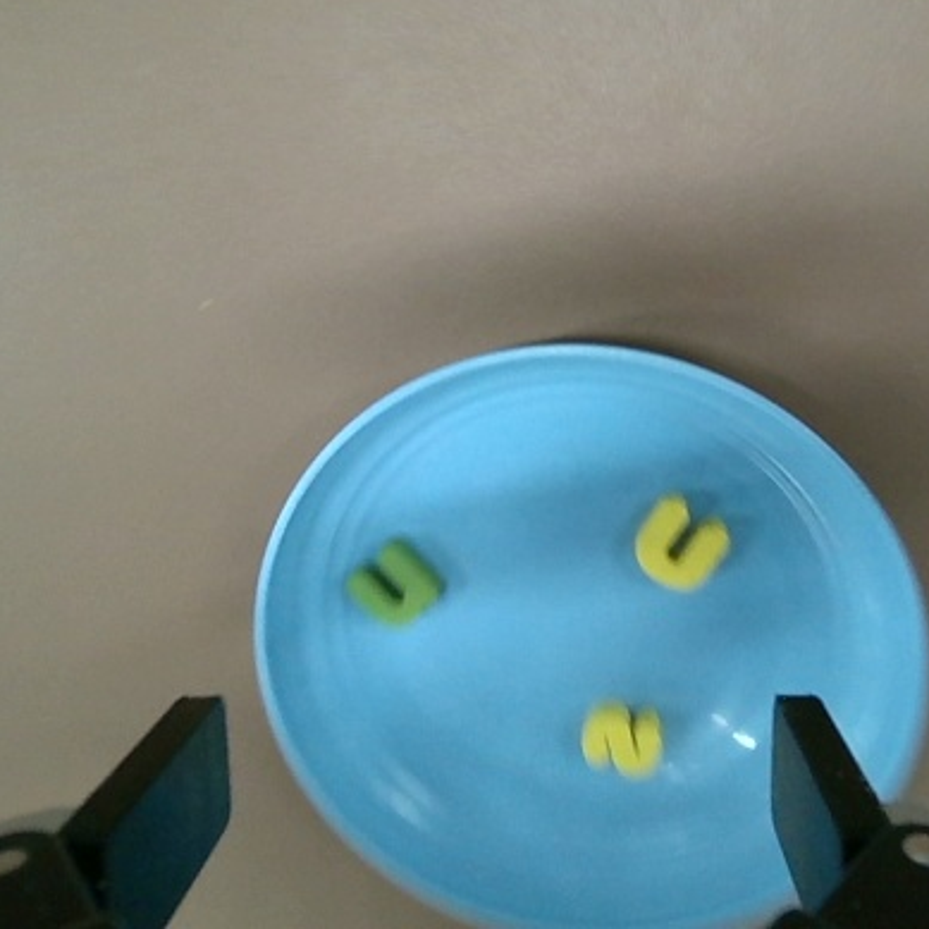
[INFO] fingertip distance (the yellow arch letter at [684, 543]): 12.0 centimeters
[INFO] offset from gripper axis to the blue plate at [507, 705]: 0.7 centimeters left / 5.7 centimeters down
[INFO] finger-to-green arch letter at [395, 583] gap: 13.2 centimeters
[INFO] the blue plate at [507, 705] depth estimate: 29.5 centimeters
